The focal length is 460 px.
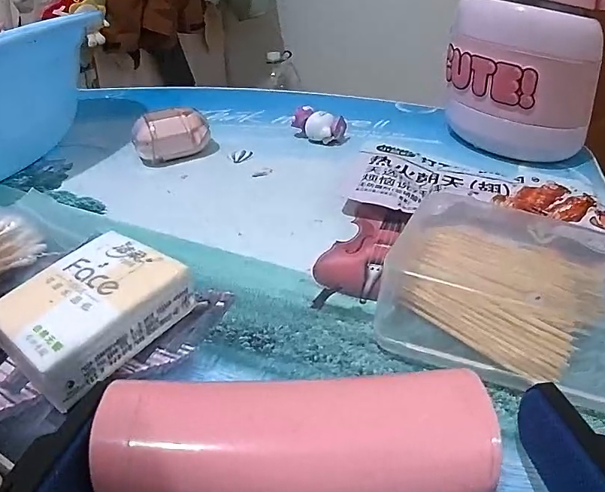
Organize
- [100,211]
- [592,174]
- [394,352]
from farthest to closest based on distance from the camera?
1. [592,174]
2. [100,211]
3. [394,352]

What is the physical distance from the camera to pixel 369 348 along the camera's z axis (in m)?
0.144

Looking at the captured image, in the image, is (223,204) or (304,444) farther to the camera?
(223,204)

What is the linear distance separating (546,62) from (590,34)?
0.038 metres

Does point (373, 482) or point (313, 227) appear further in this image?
point (313, 227)

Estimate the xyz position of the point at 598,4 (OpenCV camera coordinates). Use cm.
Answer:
(17.8, -14.8, 20.8)

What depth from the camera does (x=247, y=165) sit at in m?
0.263

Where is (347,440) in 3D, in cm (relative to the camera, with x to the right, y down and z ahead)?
(0.9, 3.9, 8.7)

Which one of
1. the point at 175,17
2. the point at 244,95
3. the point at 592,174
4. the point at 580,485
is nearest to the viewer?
the point at 580,485

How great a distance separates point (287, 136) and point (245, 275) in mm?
149

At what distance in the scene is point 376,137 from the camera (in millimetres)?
298

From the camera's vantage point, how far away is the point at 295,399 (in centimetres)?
9.5

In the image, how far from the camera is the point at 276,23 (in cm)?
163.0

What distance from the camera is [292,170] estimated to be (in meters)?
0.256

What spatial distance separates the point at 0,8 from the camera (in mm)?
1149

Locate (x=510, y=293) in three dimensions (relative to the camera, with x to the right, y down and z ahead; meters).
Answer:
(0.070, 0.016, 0.143)

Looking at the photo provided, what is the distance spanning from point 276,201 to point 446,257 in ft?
0.319

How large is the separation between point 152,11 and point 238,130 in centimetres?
105.0

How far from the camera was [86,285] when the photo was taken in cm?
13.7

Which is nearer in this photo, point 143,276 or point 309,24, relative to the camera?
point 143,276

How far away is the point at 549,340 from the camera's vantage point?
0.130m

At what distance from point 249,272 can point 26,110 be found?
0.202 metres

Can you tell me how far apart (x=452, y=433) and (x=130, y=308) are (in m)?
0.097
